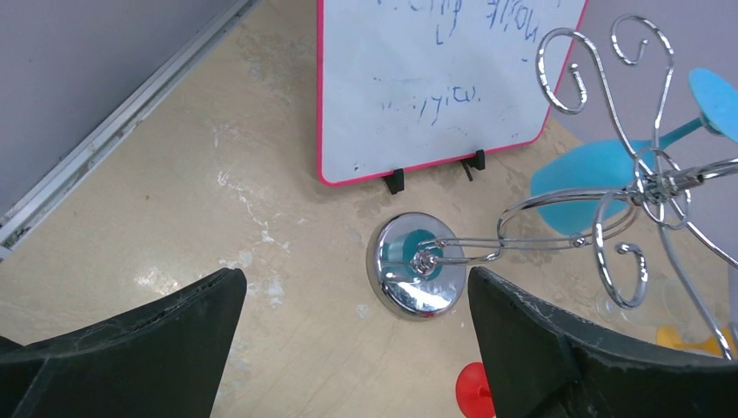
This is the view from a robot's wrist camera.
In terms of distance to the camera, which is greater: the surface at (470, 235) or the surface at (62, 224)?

The surface at (470, 235)

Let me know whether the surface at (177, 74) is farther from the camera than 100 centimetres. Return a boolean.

False

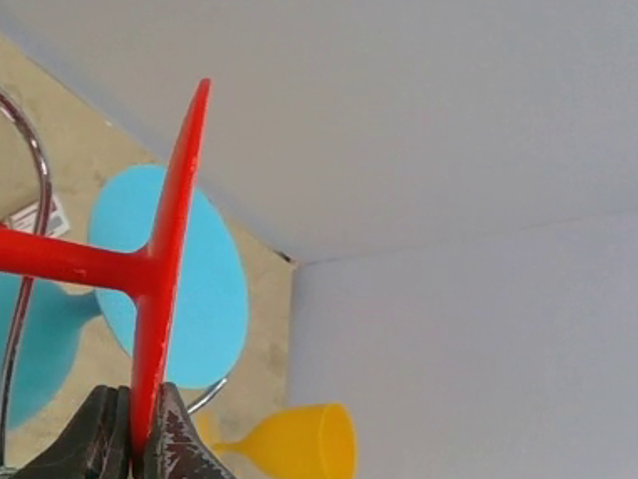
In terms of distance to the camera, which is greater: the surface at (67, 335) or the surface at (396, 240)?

The surface at (396, 240)

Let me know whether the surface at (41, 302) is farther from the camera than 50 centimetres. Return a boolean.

False

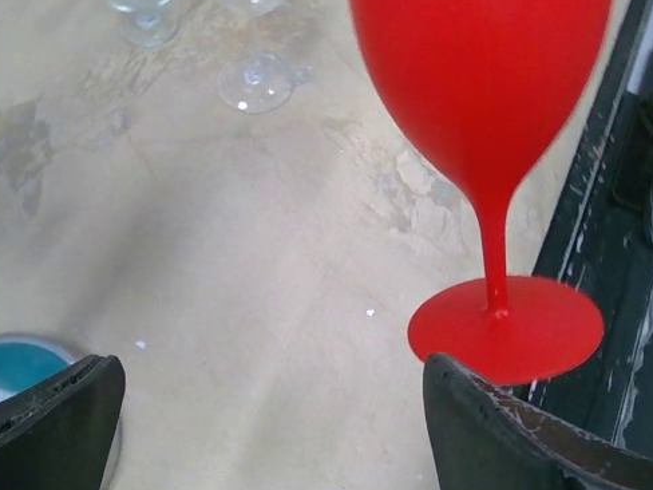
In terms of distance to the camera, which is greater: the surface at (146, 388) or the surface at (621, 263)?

The surface at (621, 263)

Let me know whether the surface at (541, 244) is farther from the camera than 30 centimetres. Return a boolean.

True

